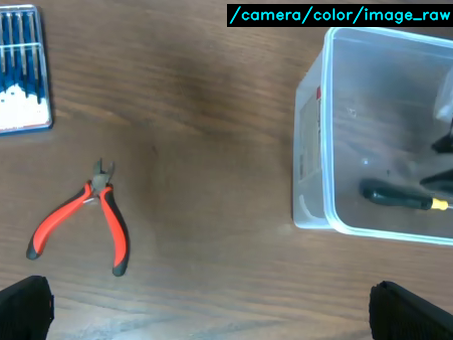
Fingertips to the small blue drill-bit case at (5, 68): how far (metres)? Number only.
0.336

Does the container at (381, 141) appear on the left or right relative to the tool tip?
right

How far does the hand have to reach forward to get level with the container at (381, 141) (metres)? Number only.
0.283

